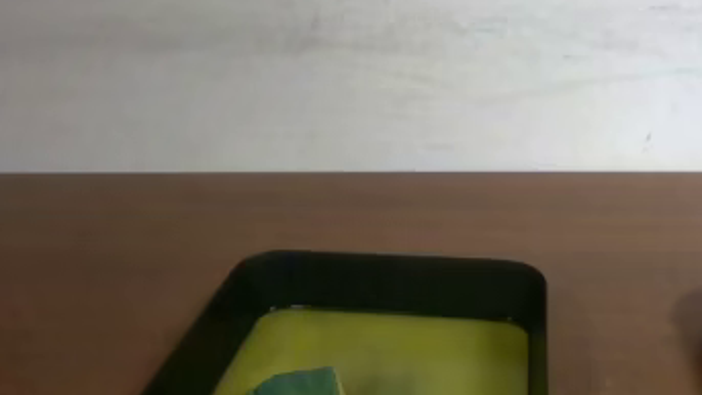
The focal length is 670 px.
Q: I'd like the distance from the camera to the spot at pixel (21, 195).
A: Approximately 65.0 cm.
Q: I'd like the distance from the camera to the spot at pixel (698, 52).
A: Approximately 53.9 cm.
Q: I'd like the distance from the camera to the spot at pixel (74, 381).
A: Approximately 39.2 cm.
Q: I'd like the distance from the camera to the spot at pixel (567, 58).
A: Approximately 56.2 cm.
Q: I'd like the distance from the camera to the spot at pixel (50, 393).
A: Approximately 38.3 cm.
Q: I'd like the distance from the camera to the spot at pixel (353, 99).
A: Approximately 61.1 cm.
